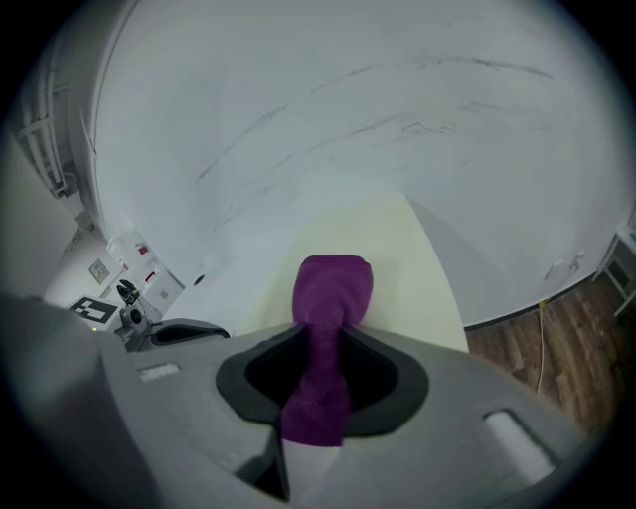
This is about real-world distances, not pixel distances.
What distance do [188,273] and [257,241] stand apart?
0.82 meters

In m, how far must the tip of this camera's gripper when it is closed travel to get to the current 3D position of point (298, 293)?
0.03

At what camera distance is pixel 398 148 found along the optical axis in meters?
0.24

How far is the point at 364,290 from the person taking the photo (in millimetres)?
131

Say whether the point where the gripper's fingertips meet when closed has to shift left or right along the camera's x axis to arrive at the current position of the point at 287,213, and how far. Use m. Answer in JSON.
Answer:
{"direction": "left", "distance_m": 0.076}

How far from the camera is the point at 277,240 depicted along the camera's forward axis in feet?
1.53

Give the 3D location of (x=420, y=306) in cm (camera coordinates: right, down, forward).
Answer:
(9.2, 4.9, 11.5)

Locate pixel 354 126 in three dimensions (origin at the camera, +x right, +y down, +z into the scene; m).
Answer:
(0.071, -0.245, 0.239)

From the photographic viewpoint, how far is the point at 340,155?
28.1 centimetres

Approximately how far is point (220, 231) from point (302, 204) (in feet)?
1.18

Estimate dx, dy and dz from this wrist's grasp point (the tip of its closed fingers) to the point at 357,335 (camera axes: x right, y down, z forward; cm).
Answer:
(3.2, 0.0, -1.9)

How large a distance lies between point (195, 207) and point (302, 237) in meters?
0.47

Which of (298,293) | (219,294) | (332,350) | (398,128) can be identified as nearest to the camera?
(332,350)

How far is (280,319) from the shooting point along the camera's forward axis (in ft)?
0.57

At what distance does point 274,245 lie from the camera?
1.588 ft

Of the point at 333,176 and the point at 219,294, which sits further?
the point at 219,294

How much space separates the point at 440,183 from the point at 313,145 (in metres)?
0.29

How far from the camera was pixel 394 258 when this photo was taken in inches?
6.78

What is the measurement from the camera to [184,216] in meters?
0.51

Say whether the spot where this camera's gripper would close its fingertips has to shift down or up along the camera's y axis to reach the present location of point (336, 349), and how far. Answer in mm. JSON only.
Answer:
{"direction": "down", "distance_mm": 18}

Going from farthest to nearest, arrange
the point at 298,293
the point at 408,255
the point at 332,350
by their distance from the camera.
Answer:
1. the point at 408,255
2. the point at 298,293
3. the point at 332,350

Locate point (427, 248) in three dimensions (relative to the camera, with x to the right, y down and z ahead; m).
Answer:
(0.134, -0.005, 0.160)

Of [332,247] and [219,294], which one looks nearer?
[332,247]

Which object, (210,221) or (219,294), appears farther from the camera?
(210,221)

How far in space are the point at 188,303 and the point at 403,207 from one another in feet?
2.45

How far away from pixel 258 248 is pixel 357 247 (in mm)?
398

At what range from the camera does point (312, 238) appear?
0.29 meters
